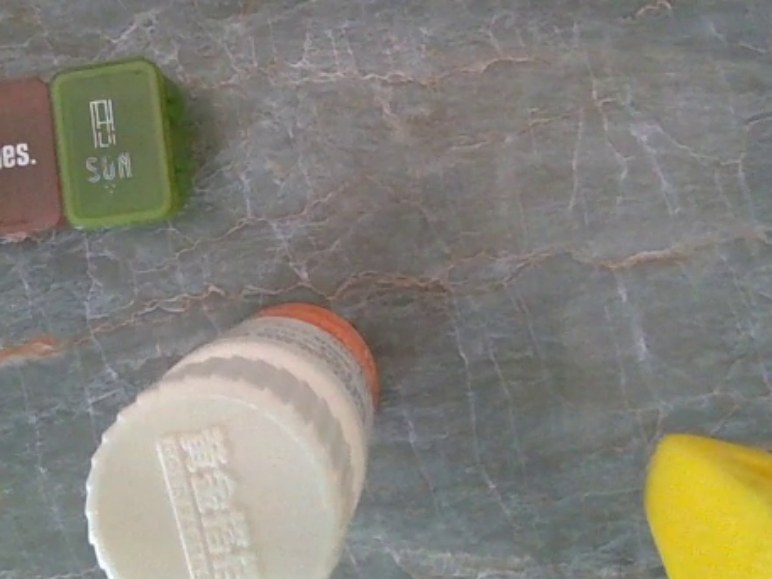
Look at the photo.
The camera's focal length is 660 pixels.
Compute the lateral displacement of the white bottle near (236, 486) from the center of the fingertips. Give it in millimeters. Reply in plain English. Measured sideways from the fingers, the position of the white bottle near (236, 486) is 13 mm to the left.
